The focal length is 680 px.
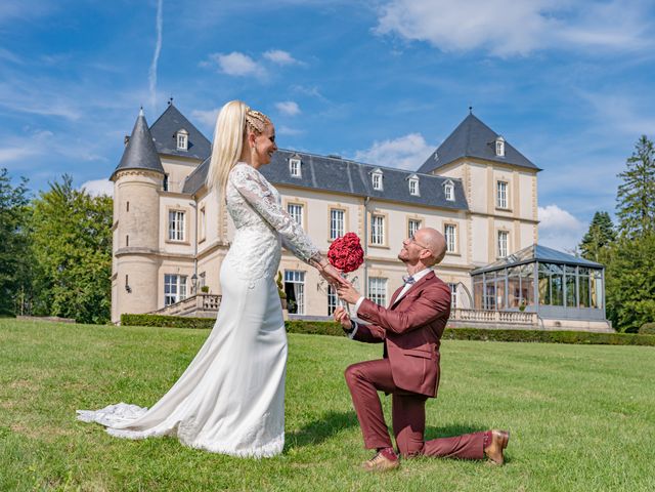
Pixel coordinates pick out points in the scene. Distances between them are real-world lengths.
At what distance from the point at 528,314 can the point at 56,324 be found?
23177mm

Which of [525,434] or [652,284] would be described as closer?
[525,434]

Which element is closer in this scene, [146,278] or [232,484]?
[232,484]

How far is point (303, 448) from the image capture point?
188 inches

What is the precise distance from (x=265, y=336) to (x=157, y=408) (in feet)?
3.10

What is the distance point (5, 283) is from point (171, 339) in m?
27.1

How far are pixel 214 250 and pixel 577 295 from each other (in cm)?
1788

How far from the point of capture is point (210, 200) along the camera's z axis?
32.4 metres

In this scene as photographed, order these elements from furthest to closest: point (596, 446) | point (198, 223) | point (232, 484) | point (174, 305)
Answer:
point (198, 223)
point (174, 305)
point (596, 446)
point (232, 484)

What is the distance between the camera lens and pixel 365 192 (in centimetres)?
3553

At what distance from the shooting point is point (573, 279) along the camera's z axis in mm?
33875

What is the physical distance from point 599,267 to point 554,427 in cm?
3065

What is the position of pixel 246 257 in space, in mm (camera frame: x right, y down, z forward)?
(-553, 80, 4629)

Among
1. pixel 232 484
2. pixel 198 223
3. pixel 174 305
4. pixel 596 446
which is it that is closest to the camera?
pixel 232 484

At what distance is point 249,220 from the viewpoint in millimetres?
4695

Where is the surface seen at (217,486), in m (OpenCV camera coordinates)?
(-0.61, 1.34, 3.80)

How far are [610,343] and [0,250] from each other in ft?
98.4

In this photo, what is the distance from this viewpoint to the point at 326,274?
4.42m

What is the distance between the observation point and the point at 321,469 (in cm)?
419

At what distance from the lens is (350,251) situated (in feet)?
14.8

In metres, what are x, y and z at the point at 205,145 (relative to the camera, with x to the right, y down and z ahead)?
(-6.80, -5.60, 37.88)

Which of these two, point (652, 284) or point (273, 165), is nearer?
point (273, 165)

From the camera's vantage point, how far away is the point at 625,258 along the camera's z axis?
41062 mm
